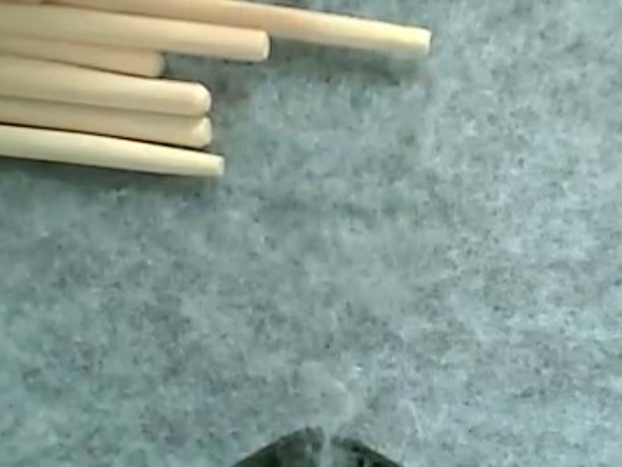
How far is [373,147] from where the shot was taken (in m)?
0.148

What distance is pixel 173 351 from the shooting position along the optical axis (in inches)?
5.66

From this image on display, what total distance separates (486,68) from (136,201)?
7.0 cm

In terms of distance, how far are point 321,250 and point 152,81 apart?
0.146 ft

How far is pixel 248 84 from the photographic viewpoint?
154mm

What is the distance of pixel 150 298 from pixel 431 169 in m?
0.057

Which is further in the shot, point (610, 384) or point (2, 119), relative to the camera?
point (2, 119)

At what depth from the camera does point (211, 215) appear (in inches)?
5.86

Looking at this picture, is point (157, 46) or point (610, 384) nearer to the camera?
point (610, 384)

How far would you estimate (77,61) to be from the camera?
15.5 centimetres

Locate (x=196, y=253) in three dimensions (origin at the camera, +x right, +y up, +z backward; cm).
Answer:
(-2.1, -0.4, -14.8)

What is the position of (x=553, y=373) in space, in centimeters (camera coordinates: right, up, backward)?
(4.2, -2.4, -13.3)

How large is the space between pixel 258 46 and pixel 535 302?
0.069 metres

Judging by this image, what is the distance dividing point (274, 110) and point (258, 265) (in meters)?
0.030

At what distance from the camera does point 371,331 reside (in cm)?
13.9

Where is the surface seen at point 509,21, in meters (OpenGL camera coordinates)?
(0.038, 0.040, -0.150)

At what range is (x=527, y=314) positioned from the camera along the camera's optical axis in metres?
0.137

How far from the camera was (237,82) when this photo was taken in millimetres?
155

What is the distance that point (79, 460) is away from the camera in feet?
0.463

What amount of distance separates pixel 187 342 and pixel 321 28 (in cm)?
6.3
